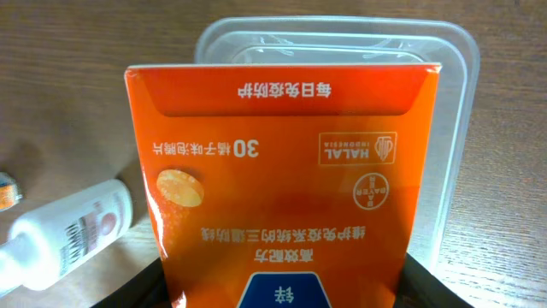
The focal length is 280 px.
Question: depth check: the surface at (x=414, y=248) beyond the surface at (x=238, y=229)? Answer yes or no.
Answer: yes

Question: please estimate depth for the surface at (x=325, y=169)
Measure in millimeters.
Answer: The image puts the surface at (x=325, y=169) at a depth of 62 mm.

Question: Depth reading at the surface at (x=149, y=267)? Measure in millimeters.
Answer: The camera depth at the surface at (x=149, y=267) is 73 mm.

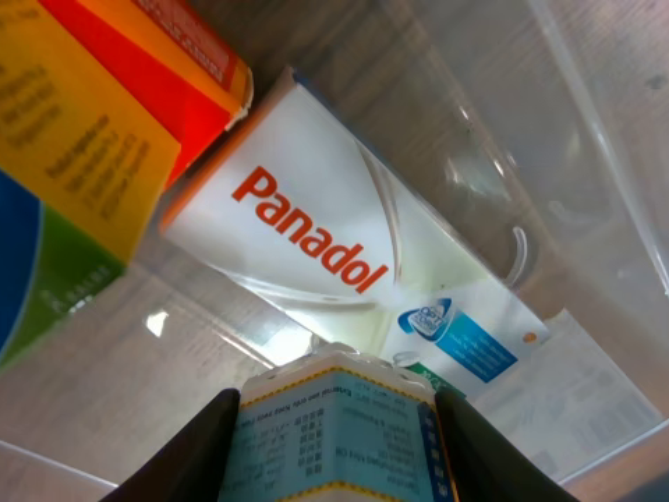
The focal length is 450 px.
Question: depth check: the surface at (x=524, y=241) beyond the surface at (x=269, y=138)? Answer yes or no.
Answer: yes

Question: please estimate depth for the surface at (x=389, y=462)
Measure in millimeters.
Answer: The image puts the surface at (x=389, y=462) at a depth of 69 mm.

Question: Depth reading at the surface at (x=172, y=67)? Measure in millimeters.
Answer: The camera depth at the surface at (x=172, y=67) is 80 mm.

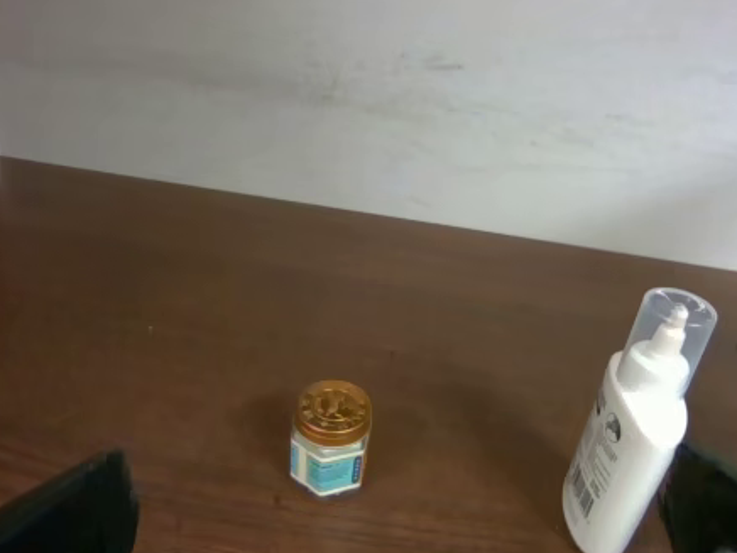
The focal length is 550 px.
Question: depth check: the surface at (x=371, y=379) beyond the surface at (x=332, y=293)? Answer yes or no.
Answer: no

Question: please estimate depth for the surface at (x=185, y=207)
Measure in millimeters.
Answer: The image puts the surface at (x=185, y=207) at a depth of 619 mm.

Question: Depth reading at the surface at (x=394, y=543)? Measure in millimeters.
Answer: The camera depth at the surface at (x=394, y=543) is 272 mm.

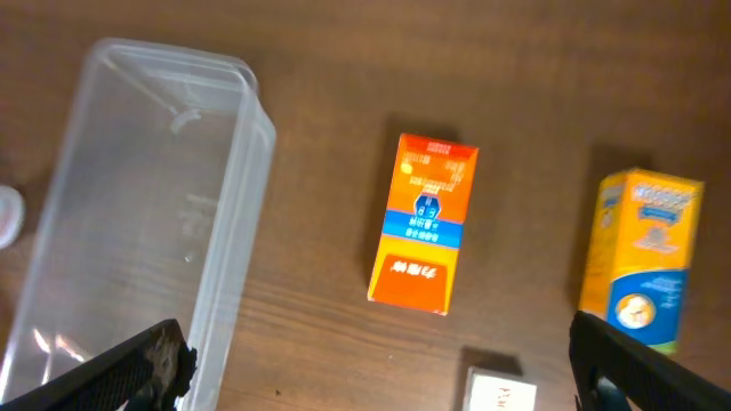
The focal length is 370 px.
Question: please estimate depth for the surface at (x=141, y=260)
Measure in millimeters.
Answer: The image puts the surface at (x=141, y=260) at a depth of 365 mm.

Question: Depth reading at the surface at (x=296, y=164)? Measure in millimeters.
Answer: The camera depth at the surface at (x=296, y=164) is 370 mm.

